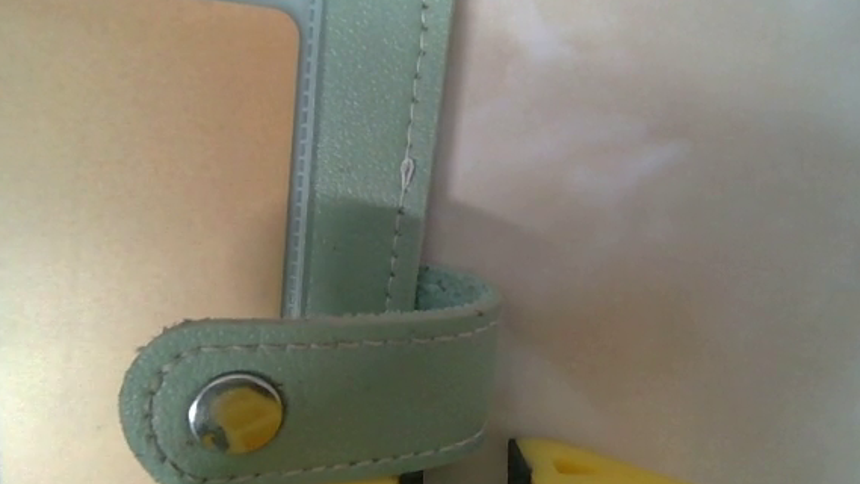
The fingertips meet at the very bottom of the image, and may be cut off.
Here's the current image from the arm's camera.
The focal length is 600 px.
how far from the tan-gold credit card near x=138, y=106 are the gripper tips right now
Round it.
3 in.

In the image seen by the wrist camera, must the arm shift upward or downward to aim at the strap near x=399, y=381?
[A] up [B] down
A

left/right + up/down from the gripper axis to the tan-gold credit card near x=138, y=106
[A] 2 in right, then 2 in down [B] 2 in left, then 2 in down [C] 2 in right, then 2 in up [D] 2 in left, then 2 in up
D

